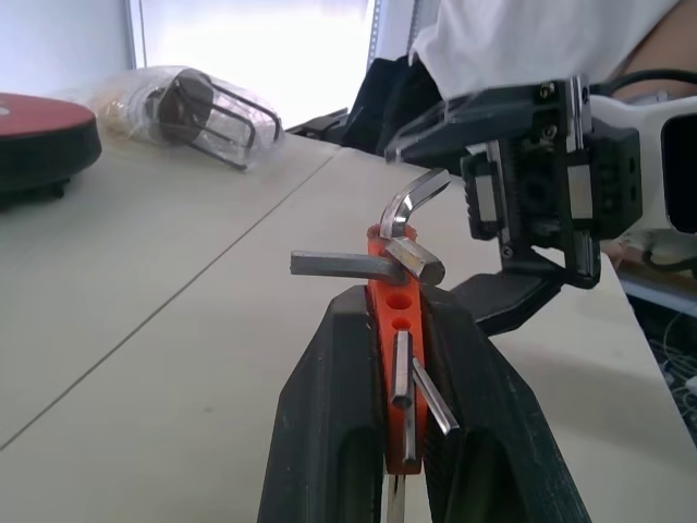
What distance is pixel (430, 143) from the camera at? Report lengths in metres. 0.131
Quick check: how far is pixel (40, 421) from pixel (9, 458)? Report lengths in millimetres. 20
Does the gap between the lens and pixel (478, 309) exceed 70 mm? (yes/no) yes
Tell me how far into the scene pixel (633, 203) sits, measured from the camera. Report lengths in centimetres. 14.8
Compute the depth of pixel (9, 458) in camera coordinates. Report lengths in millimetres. 196
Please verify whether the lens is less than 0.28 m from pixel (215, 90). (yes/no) no
